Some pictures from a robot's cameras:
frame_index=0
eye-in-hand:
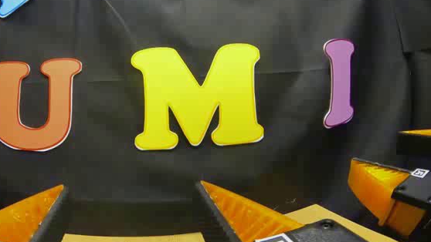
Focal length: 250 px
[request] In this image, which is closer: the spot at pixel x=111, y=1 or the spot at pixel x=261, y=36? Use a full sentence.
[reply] Of the spot at pixel x=261, y=36 and the spot at pixel x=111, y=1, the one nearer the lens is the spot at pixel x=111, y=1.
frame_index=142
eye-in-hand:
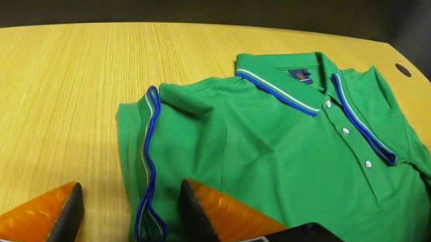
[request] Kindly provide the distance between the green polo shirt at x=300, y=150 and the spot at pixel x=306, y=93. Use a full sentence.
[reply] The actual distance between the green polo shirt at x=300, y=150 and the spot at pixel x=306, y=93 is close to 3.4 in.
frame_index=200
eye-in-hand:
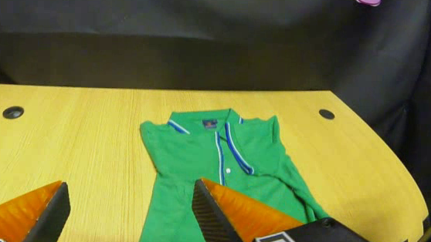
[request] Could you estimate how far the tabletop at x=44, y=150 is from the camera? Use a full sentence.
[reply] The distance between the lens and the tabletop at x=44, y=150 is 14.3 in.
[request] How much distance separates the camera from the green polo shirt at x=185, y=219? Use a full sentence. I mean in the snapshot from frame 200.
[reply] The green polo shirt at x=185, y=219 has a depth from the camera of 11.8 in.
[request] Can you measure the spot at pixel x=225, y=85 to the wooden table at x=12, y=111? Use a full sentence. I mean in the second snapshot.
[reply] A string stretched from the spot at pixel x=225, y=85 to the wooden table at x=12, y=111 would measure 8.1 in.
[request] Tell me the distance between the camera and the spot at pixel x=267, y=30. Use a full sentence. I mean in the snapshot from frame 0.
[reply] The estimated depth of the spot at pixel x=267, y=30 from the camera is 29.8 in.
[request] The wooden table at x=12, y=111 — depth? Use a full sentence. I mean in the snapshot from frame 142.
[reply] The z-distance from the camera to the wooden table at x=12, y=111 is 6.4 in.
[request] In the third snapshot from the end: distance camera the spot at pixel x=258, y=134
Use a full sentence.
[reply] The camera sees the spot at pixel x=258, y=134 at a depth of 29.4 in.
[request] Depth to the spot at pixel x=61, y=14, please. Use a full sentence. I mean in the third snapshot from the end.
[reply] Looking through the camera, the spot at pixel x=61, y=14 is about 23.5 in away.
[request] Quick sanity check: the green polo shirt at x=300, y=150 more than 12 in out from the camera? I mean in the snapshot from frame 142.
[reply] no
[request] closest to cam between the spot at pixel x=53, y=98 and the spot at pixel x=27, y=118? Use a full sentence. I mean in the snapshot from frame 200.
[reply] Comparing how far the spot at pixel x=53, y=98 and the spot at pixel x=27, y=118 are from the camera, the nearer is the spot at pixel x=27, y=118.
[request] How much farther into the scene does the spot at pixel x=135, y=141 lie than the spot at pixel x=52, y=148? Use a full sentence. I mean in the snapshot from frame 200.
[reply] The spot at pixel x=135, y=141 is farther from the camera than the spot at pixel x=52, y=148 by 3.1 in.
